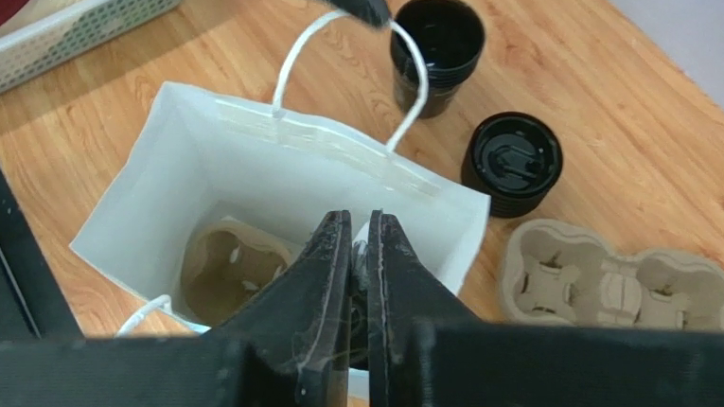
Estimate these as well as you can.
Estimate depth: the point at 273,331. Somewhere near 7.8 centimetres.
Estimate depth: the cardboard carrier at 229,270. Somewhere near 55.6 centimetres.
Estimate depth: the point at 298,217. Somewhere near 50.1 centimetres.
